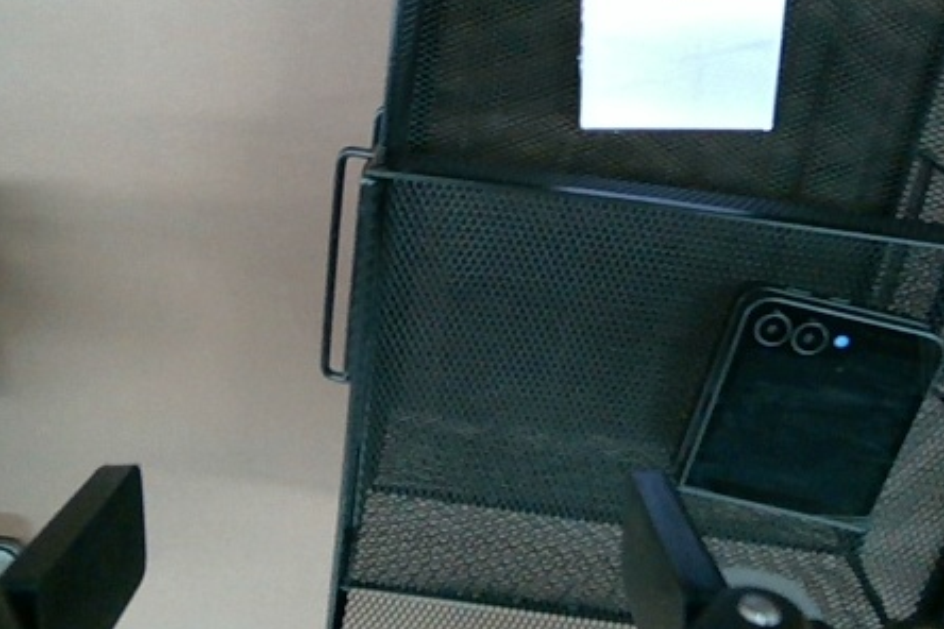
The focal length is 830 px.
Operator: How far are the pincers' tips from the squarish black phone at (811, 409)? Give it in m. A rough figure will do.
Robot: 0.19
